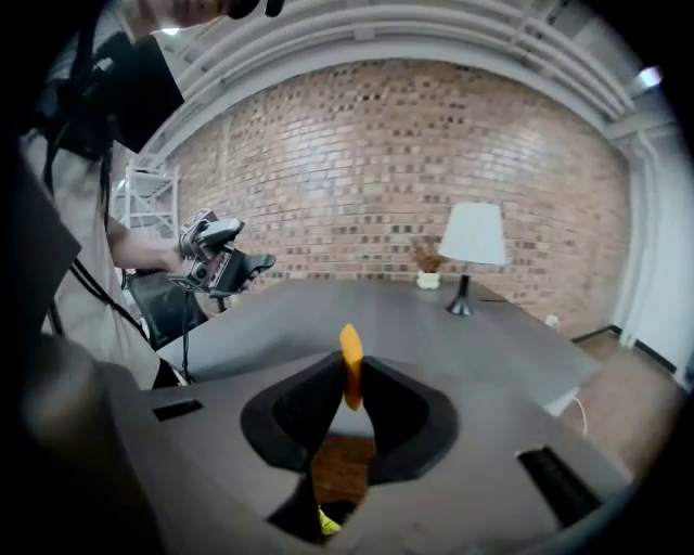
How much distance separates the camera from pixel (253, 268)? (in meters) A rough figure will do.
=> 0.28
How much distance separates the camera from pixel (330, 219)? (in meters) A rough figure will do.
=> 1.02
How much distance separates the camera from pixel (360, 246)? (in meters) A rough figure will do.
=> 1.02
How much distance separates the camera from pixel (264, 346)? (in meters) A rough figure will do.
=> 0.38
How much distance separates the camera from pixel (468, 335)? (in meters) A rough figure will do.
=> 0.38
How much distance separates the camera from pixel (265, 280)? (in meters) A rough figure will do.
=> 1.24
